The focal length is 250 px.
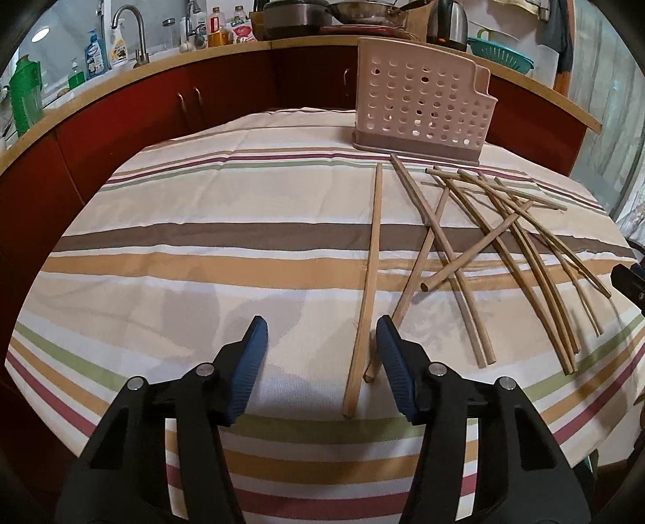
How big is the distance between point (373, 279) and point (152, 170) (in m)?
0.335

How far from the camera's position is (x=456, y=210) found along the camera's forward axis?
209 mm

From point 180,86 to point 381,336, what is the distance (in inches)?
30.60

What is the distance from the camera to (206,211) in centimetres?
20.6

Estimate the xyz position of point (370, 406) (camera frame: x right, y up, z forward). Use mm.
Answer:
(23, -71, 105)

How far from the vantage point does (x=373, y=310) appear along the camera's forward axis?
0.141m

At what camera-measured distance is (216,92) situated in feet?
1.972

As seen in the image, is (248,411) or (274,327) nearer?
(248,411)

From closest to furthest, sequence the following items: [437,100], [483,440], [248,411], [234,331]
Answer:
[483,440], [248,411], [234,331], [437,100]

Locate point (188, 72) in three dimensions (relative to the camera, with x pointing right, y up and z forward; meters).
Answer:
(-0.385, 0.538, 0.478)

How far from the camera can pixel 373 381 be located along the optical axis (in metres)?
0.113

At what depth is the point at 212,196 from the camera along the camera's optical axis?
22.1cm

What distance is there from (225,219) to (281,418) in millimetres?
158

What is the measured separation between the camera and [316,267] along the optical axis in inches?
6.42

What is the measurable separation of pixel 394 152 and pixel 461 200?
112 mm

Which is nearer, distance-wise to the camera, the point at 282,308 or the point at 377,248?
the point at 282,308

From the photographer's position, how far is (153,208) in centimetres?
21.4

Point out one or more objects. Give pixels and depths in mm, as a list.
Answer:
- striped tablecloth (202,242): 179 mm
- perforated pink utensil holder (423,105): 231 mm
- scattered chopsticks (502,250): 170 mm
